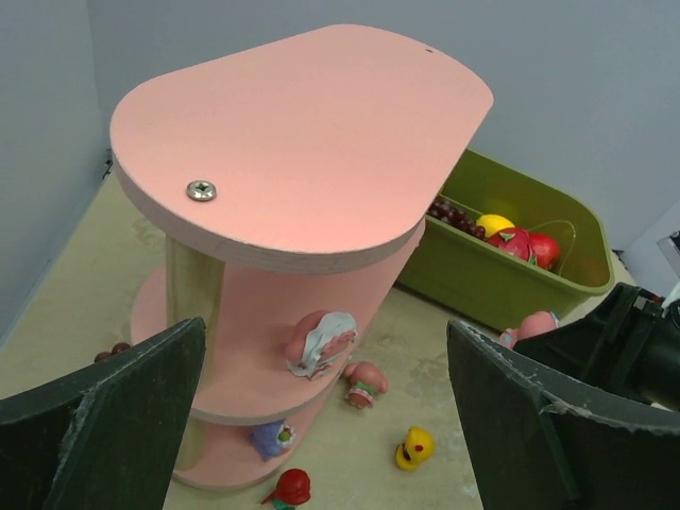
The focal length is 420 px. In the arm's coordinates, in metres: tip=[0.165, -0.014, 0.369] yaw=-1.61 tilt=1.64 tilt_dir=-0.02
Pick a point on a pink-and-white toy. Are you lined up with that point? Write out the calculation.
Pink-and-white toy: at (322, 340)
Spot straight below the gripper: (320, 335)
Offset right in the picture ≈ 0.025 m
Offset up in the picture ≈ 0.075 m
Picture right, in the arm's axes = (cos(yaw), sin(yaw)) = (cos(-1.61), sin(-1.61)) = (-0.039, -0.999)
Picture up, in the arm's axes = (-sin(yaw), cos(yaw)) = (0.999, -0.039)
Move = offset right × picture right + offset up × picture up = 0.025 × (-0.039, -0.999) + 0.075 × (0.999, -0.039) = (0.074, -0.028) m
New position = tip + move = (0.165, -0.014) + (0.074, -0.028) = (0.239, -0.042) m
Distance to move = √(0.074² + (-0.028)²) = 0.079 m
Lined up (within 0.02 m)? 0.079 ≥ 0.02, so no
